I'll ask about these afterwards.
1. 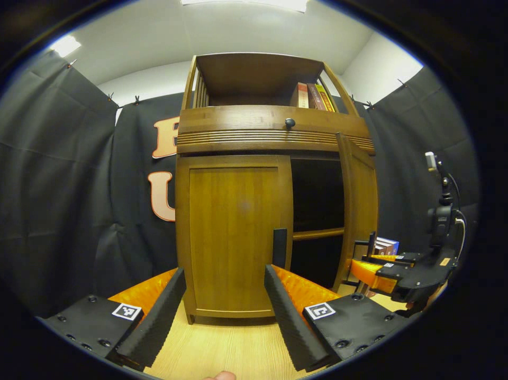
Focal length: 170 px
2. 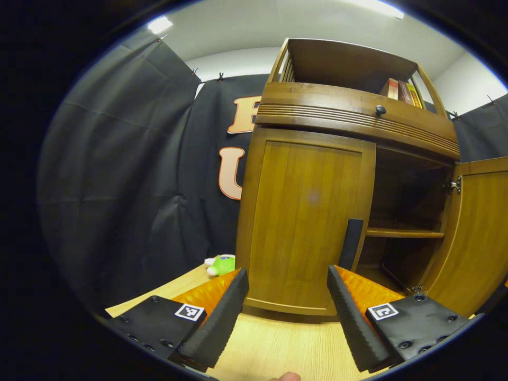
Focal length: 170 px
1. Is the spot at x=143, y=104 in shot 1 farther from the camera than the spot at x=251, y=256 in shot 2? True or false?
True.
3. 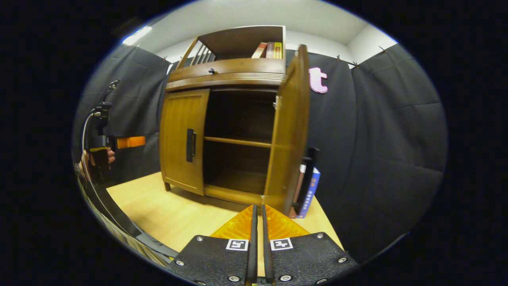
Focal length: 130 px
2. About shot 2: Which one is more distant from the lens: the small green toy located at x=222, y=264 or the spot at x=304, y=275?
The small green toy located at x=222, y=264.
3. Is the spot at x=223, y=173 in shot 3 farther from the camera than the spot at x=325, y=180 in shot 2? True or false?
True.
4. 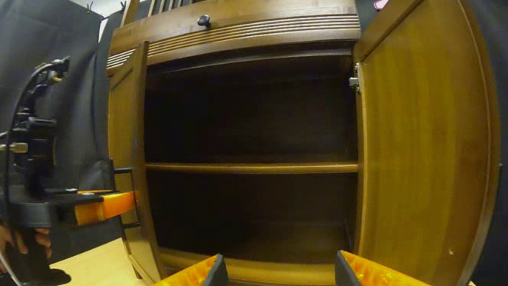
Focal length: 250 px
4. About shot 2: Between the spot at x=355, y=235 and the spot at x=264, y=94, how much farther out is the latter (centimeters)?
9.6 centimetres.
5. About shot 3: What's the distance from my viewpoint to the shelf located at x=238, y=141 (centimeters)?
45.9 centimetres.
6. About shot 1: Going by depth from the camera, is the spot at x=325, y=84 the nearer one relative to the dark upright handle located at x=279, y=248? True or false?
False.
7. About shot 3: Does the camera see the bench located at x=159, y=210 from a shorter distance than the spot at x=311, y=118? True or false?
True.
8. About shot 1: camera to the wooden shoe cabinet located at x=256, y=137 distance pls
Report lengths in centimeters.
40.7 centimetres.
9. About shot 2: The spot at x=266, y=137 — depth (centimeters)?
37.3 centimetres.
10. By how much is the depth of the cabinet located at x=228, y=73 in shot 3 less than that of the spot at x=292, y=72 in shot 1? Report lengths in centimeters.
21.3 centimetres.
